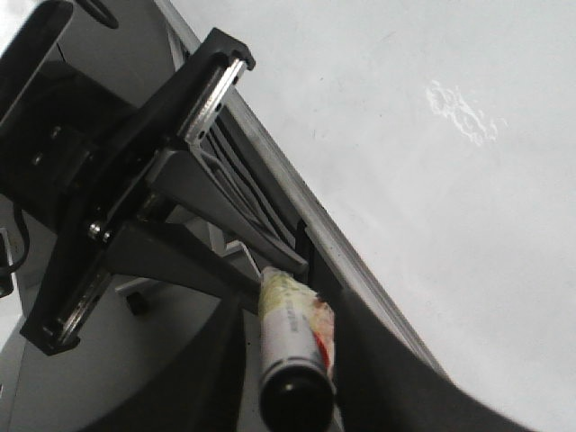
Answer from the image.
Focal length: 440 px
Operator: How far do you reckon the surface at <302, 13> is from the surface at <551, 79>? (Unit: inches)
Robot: 8.7 inches
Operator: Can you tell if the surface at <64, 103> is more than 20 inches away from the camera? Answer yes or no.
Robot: no
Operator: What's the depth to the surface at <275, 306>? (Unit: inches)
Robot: 4.6 inches, roughly.
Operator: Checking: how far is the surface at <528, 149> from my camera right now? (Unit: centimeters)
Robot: 23.8 centimeters or so.
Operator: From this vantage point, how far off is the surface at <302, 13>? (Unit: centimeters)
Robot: About 38.4 centimeters from the camera.
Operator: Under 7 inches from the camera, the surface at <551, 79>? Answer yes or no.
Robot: no
